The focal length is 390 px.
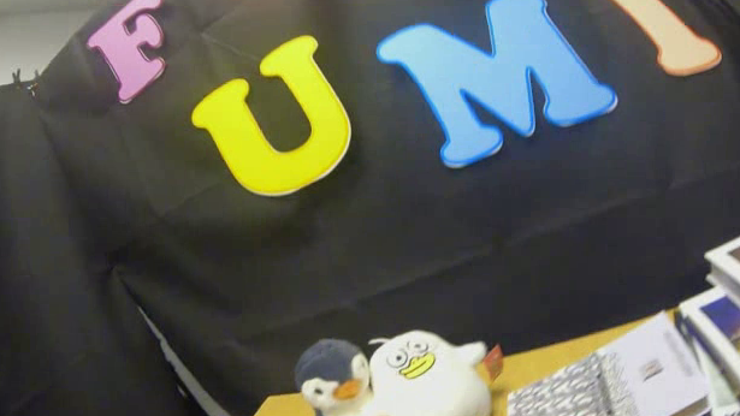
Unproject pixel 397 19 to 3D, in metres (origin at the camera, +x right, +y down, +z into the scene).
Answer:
(0.064, -0.407, 0.657)

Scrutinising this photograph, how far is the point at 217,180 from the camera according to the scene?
829mm

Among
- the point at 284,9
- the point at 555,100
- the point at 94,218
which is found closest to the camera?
the point at 555,100

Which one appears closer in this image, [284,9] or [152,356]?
[284,9]

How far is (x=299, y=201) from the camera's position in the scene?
30.83 inches

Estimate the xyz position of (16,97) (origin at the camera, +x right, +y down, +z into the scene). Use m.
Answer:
(-1.128, -0.547, 0.894)

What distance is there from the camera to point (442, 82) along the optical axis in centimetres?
65.4

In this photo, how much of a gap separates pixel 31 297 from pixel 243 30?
0.896 metres

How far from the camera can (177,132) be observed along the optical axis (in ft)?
2.780

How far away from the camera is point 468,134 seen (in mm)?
657

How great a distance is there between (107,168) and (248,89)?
0.516 meters

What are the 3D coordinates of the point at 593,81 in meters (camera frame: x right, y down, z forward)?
(0.379, -0.271, 0.562)

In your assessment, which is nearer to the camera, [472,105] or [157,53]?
[472,105]

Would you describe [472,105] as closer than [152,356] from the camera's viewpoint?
Yes

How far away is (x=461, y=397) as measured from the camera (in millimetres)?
431

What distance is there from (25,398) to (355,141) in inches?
38.94

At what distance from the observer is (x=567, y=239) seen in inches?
24.72

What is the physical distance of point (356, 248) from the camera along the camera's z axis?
2.508 ft

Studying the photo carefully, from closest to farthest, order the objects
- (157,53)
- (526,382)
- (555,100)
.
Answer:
(526,382)
(555,100)
(157,53)

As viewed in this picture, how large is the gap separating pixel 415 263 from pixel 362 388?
0.329 metres

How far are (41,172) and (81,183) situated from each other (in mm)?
152

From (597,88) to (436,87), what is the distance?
0.927 feet

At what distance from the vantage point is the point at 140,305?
3.214 ft
